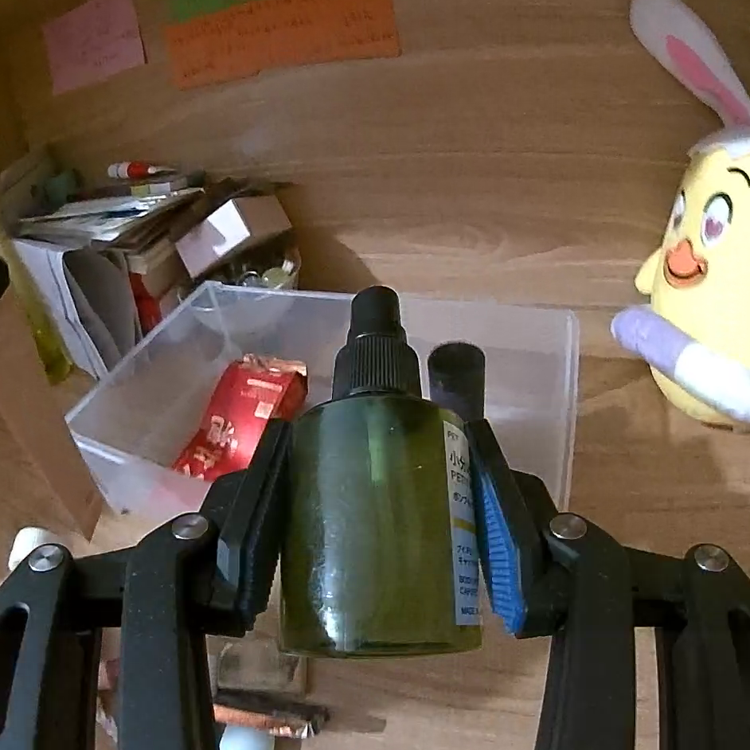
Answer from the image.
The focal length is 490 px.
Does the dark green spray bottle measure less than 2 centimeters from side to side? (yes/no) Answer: no
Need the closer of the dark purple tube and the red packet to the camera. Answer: the dark purple tube
